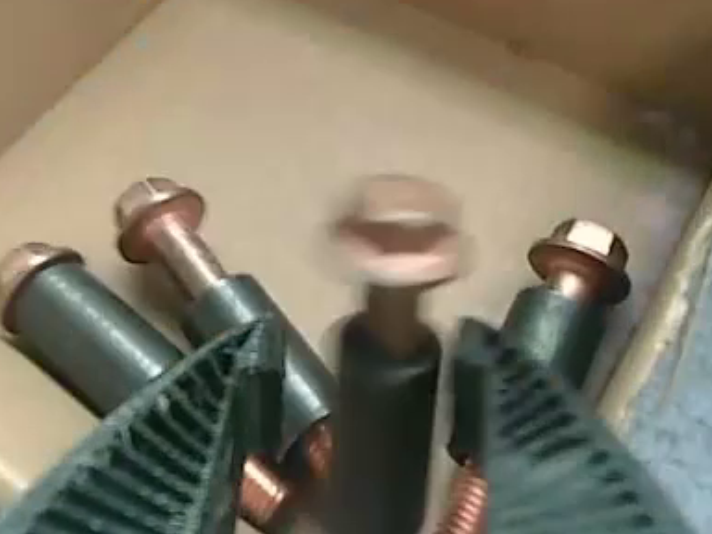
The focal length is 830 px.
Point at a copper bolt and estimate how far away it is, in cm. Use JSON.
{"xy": [160, 214], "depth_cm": 17.2}
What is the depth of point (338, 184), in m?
0.19
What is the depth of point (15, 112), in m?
0.20
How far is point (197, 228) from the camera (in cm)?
17.8
